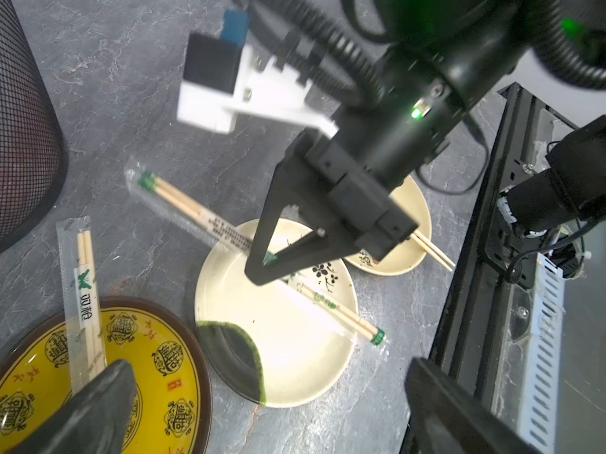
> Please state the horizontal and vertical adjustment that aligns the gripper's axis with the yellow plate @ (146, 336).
9.8 centimeters to the left, 10.8 centimeters down.
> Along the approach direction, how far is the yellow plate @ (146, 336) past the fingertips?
About 10.4 centimeters.
